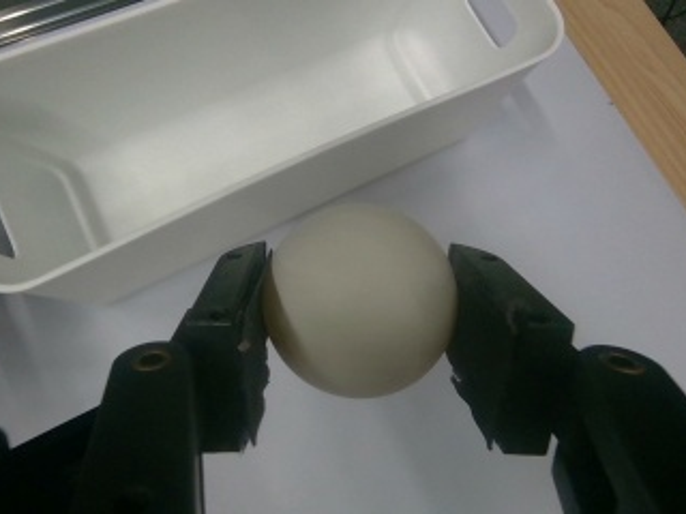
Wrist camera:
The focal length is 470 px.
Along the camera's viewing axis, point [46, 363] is 24.6 centimeters out.
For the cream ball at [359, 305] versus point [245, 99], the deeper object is point [245, 99].
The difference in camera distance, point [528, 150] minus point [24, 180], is 8.4 centimeters.
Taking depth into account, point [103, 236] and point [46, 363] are 7.7 centimeters apart.
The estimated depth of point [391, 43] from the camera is 31.5 centimeters.
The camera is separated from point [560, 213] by 31.1 centimeters.
